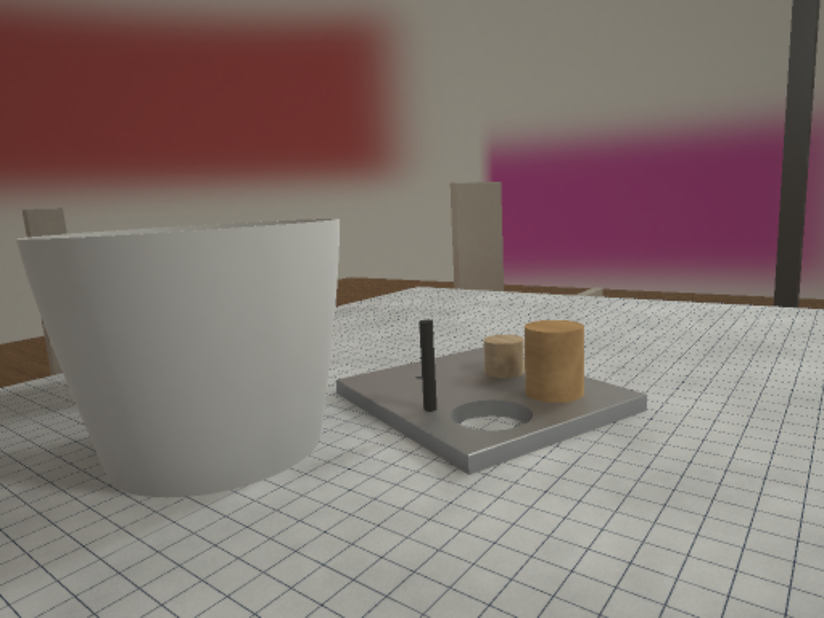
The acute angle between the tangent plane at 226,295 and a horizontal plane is 82°.
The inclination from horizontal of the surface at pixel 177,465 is 78°.
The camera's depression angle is 10°.
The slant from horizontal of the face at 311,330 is 80°.
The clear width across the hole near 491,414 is 42mm.
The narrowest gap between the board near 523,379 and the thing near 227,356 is 28mm.
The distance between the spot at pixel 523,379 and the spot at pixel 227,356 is 185mm.
